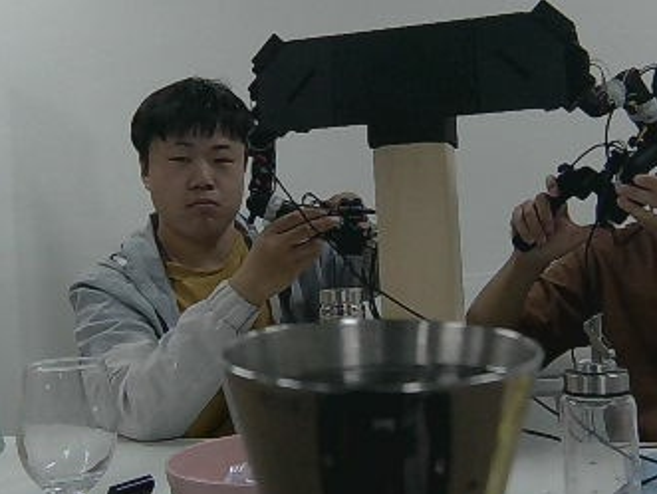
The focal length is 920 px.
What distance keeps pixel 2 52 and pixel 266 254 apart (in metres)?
1.774

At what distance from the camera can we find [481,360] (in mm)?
140

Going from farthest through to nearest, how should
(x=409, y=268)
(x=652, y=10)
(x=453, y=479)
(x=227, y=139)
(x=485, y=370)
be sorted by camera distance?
1. (x=652, y=10)
2. (x=227, y=139)
3. (x=409, y=268)
4. (x=485, y=370)
5. (x=453, y=479)

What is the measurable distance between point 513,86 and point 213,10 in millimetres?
1616

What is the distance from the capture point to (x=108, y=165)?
2.642 m

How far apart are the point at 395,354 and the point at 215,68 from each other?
8.186ft

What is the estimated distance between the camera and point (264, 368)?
147 mm

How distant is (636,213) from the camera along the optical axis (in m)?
1.175

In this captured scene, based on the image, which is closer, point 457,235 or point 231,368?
point 231,368

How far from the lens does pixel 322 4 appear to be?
2496 mm

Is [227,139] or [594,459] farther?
[227,139]

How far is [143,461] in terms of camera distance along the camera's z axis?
1.209m

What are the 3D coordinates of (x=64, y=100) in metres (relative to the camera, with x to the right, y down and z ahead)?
(-0.773, -0.430, 2.674)

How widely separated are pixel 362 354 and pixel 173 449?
1175 millimetres

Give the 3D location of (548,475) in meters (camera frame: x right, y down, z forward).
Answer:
(0.248, 0.257, 1.057)

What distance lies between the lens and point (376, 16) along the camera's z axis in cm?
246.3

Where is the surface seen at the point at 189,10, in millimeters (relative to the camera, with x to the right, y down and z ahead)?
(-394, -669, 2584)

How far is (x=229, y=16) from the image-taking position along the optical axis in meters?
2.557

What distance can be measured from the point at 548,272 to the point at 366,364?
4.992ft

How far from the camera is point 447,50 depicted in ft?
3.724

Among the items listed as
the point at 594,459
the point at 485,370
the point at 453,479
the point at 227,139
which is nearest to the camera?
the point at 453,479

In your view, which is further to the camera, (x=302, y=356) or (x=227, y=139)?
(x=227, y=139)

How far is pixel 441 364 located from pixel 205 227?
4.425 ft
